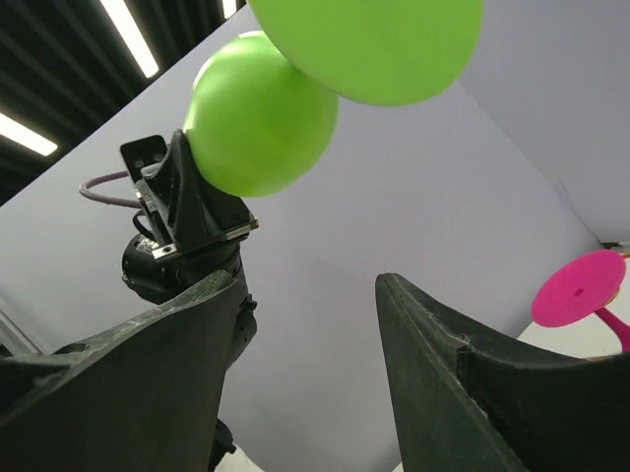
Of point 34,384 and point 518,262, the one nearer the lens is point 34,384.
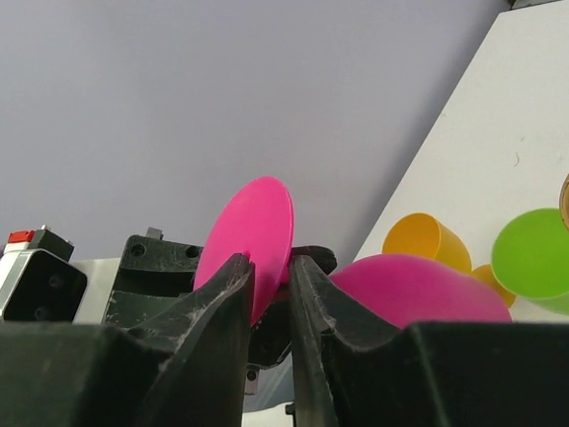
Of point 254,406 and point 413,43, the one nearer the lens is point 413,43.
